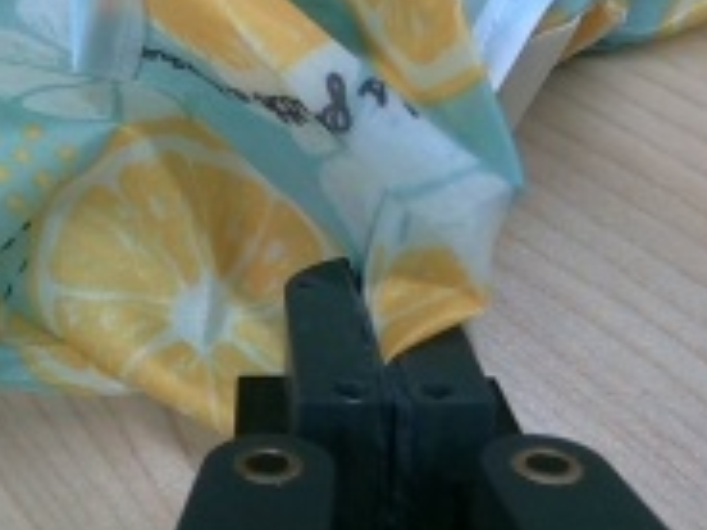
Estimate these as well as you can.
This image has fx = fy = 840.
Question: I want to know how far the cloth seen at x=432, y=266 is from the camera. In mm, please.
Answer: Looks like 97 millimeters.

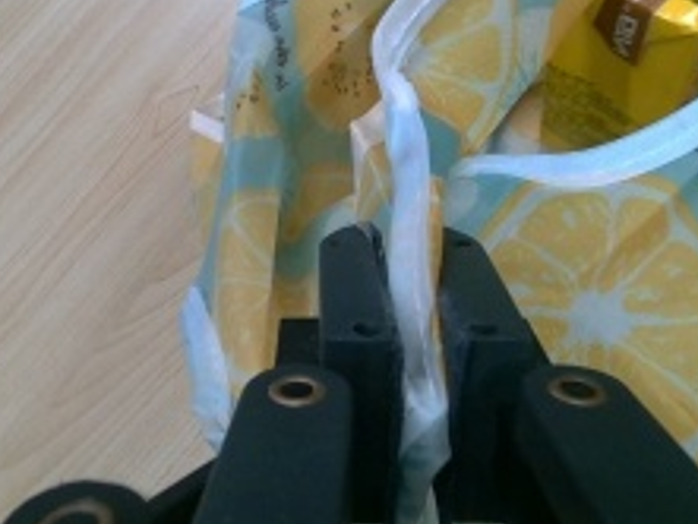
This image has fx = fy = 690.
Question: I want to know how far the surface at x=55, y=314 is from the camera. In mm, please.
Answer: Looks like 286 millimeters.

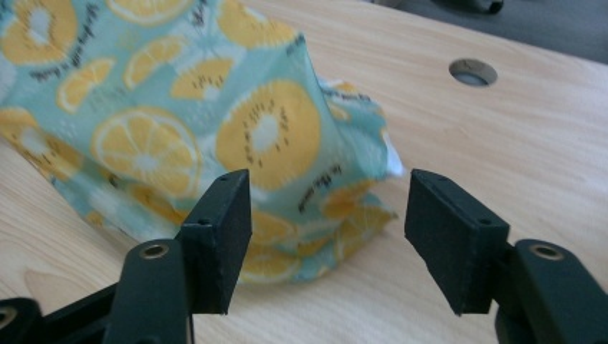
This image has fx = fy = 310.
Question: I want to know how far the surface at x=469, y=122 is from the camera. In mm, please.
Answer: Looks like 287 millimeters.

